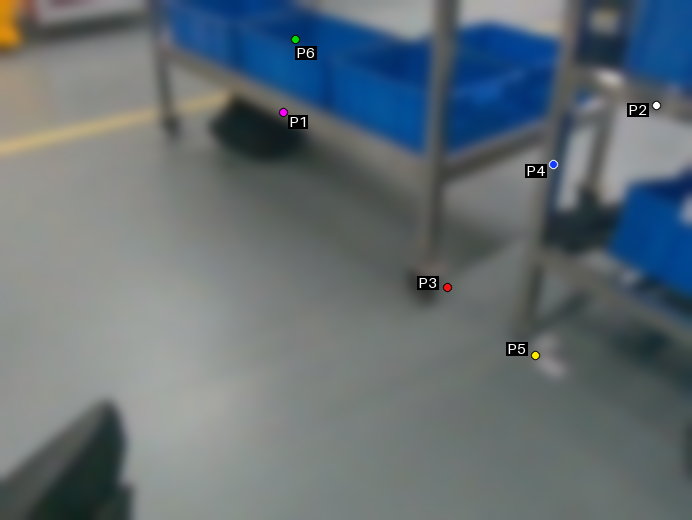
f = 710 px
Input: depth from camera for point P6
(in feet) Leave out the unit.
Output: 7.9
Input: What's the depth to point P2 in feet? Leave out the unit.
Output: 4.0
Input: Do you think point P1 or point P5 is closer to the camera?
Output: point P5
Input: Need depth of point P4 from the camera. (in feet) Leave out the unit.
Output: 4.8
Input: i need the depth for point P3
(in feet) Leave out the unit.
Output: 6.2
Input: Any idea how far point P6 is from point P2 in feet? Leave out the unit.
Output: 4.8
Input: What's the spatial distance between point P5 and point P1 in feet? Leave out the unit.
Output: 3.3
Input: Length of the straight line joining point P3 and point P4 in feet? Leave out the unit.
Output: 1.8
